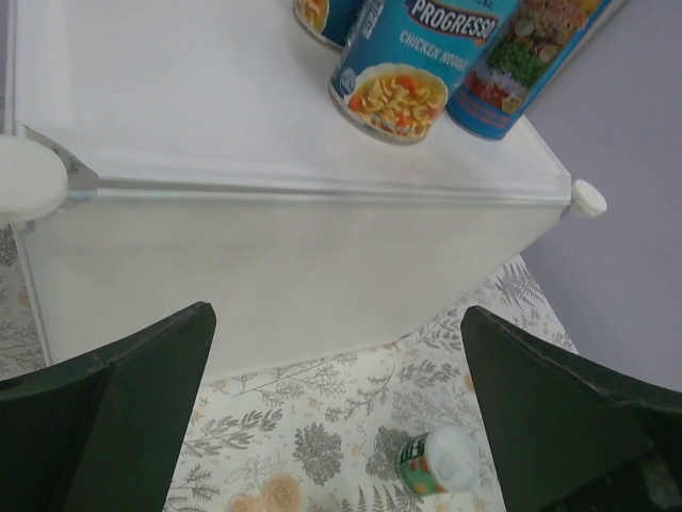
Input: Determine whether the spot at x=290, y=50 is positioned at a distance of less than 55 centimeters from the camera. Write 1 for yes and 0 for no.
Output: 1
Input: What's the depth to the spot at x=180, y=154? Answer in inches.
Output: Looks like 7.6 inches.
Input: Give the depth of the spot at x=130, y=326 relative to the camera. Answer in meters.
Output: I'd estimate 0.272 meters.
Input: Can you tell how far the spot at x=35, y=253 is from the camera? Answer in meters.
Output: Depth: 0.182 meters.
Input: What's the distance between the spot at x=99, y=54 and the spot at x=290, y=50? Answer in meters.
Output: It's about 0.142 meters.
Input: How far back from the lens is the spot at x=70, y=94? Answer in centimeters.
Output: Maybe 18.0 centimeters.
